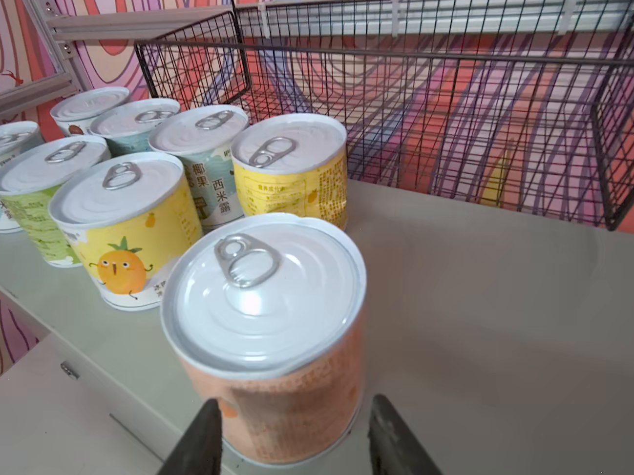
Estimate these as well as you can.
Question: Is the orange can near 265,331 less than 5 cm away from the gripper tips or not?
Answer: yes

